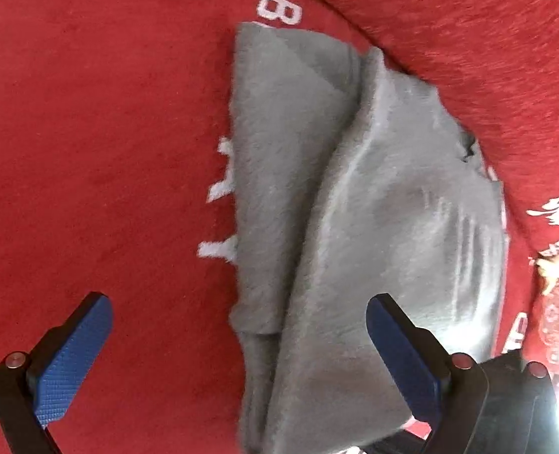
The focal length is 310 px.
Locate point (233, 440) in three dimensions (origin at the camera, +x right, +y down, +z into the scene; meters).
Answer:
(-0.023, 0.131, 0.153)

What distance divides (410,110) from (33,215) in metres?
0.295

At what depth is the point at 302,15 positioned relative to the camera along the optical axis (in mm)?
188

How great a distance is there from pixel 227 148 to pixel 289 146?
3.7cm

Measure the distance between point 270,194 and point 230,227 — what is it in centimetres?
2.8

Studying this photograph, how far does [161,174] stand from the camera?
5.55 inches

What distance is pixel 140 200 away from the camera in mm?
136

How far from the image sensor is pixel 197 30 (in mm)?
145

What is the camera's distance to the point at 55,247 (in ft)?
0.375

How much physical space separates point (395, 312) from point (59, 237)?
143 mm

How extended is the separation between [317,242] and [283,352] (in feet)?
0.200

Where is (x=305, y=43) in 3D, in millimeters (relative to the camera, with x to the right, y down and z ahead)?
(22, -126, 186)

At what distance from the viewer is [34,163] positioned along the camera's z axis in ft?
0.344

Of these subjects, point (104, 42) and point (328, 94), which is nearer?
point (104, 42)

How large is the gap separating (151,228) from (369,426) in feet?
0.541

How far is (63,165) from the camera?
0.113 m

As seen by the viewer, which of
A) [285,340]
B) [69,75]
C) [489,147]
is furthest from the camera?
[489,147]

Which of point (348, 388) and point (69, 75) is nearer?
point (69, 75)

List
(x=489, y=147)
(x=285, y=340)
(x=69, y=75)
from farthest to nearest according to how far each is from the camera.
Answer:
(x=489, y=147) > (x=285, y=340) > (x=69, y=75)

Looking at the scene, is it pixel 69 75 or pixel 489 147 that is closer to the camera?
pixel 69 75

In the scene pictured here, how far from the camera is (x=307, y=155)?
0.590 ft

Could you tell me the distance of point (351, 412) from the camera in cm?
15.0

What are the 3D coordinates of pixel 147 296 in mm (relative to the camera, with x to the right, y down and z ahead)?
(-64, 35, 139)
